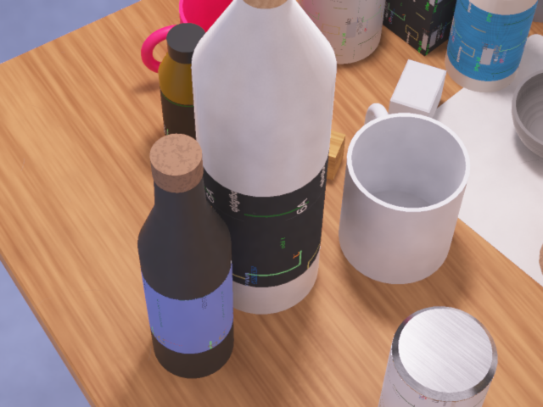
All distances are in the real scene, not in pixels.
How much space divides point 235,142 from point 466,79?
1.155 feet

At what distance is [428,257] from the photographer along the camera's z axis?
84.2 centimetres

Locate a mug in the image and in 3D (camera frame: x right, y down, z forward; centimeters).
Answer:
(403, 178), at (10.5, -2.0, 89.5)

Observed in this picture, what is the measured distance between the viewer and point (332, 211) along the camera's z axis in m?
0.90

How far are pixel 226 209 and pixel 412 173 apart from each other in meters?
0.20

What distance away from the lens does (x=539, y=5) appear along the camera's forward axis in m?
1.01

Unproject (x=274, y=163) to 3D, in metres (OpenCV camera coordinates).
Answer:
(0.002, -0.025, 0.693)

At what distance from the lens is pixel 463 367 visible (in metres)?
0.69

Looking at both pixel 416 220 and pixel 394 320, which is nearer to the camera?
pixel 416 220

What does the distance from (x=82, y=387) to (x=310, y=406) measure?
6.58 inches

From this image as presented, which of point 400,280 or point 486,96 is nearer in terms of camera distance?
point 400,280

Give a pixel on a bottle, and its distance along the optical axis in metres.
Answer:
[186,264], 0.697 metres

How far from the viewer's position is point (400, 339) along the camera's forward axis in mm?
701

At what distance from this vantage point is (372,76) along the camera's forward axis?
3.230 feet

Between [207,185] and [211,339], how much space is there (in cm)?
11.1

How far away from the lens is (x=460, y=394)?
682 millimetres

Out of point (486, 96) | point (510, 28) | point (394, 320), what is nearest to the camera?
point (394, 320)

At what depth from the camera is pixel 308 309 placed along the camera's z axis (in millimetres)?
852

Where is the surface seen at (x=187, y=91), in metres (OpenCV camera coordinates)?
(-0.064, -0.086, 0.857)
